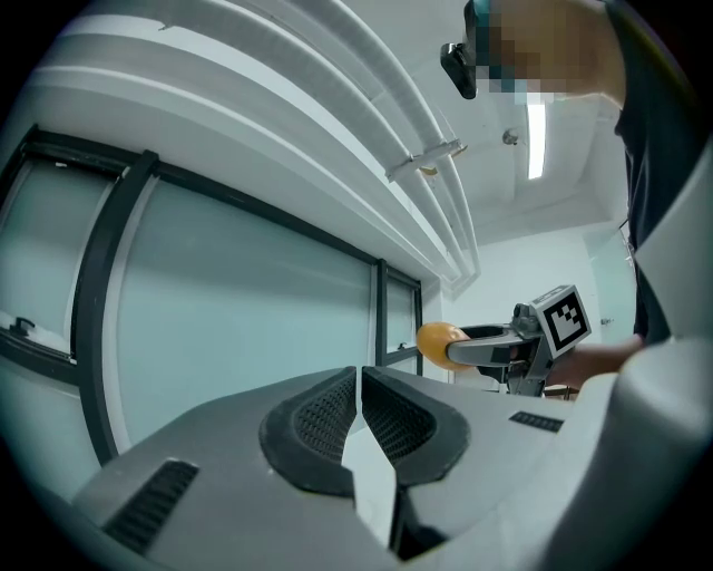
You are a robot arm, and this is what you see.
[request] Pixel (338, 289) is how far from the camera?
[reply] ~1.25 m
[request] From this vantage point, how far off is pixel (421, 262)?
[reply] ~1.67 m
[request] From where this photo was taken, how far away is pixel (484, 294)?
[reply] ~2.56 m
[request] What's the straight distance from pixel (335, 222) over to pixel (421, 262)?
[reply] ~1.03 m
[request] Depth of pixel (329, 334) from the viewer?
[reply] ~1.12 m
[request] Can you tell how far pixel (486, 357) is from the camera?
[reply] ~0.16 m
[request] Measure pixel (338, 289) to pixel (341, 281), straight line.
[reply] ~0.07 m
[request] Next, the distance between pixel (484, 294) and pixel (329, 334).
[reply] ~2.81 m
